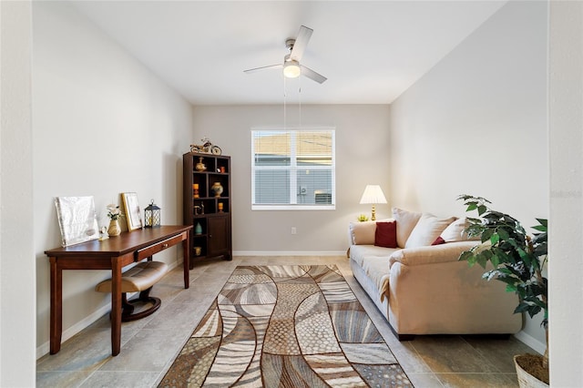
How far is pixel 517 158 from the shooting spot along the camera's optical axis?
1896 mm

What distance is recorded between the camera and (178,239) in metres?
2.56

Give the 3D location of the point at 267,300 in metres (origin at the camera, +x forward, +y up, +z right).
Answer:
(2.55, -1.13, -0.26)

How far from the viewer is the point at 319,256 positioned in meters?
4.26

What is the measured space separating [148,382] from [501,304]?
8.13ft

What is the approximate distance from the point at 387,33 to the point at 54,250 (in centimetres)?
333

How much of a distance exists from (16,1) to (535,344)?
3063 mm

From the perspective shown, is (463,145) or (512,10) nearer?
(512,10)

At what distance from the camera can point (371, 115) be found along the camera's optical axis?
432 centimetres

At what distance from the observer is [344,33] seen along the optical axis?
235 centimetres

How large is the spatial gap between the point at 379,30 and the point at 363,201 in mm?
2331

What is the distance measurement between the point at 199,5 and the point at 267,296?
2814 mm

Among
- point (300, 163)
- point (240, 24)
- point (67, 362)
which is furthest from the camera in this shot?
point (300, 163)

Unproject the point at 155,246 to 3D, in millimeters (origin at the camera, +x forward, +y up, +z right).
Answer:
(2135, -466, -1212)

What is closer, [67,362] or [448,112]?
[67,362]

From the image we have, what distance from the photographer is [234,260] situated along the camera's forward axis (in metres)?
4.01

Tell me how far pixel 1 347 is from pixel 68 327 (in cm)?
200

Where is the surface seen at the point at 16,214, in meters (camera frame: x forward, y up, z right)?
(0.53, -0.05, -0.60)

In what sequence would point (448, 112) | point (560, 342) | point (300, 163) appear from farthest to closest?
point (300, 163) > point (448, 112) > point (560, 342)

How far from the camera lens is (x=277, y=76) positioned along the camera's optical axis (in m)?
3.26

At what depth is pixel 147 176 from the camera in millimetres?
3004

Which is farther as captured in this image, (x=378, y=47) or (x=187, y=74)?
(x=187, y=74)

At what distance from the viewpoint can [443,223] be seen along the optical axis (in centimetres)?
237
